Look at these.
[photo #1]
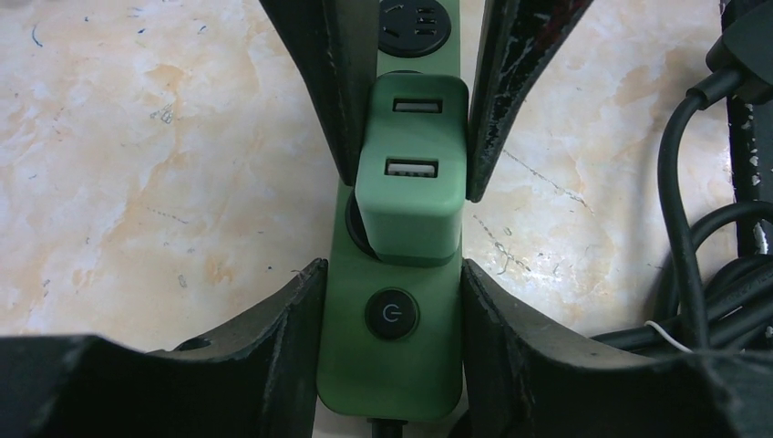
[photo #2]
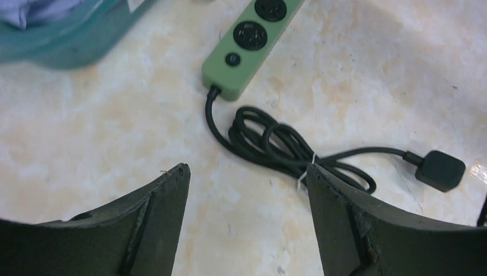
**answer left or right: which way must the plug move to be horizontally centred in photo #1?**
Left.

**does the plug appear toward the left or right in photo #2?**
Right.

